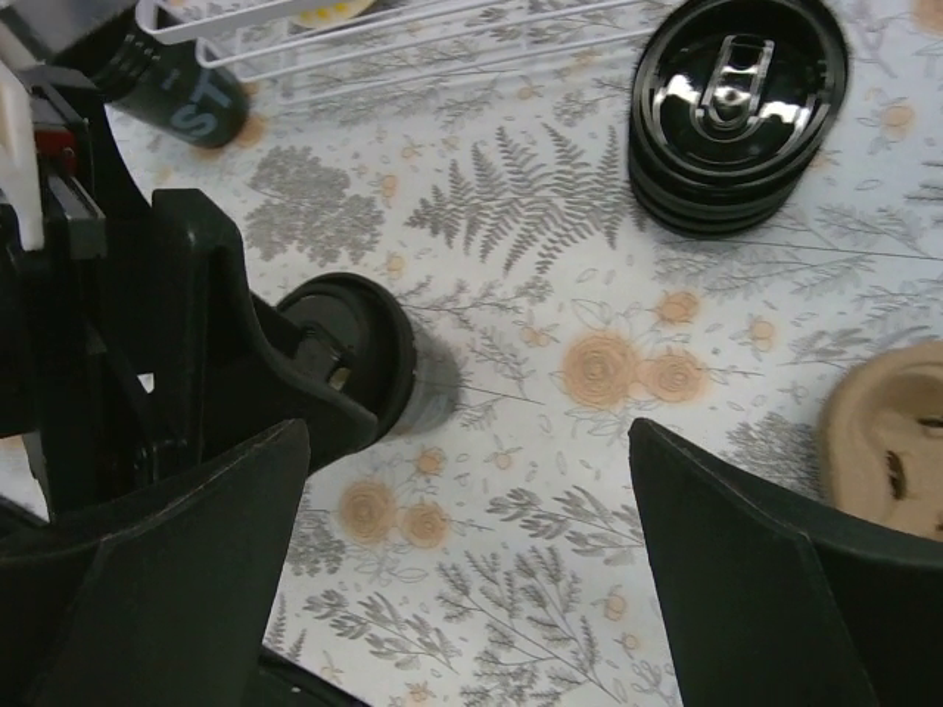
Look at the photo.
- The lid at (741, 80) should sit in the middle of the final image. Trimming is not allowed, only adding canvas: which side, left or right?
Options: right | left
- right
- If the arm reached for the image centre instead of the lid, which way would it be off from the lid, left or right?
Options: right | left
- left
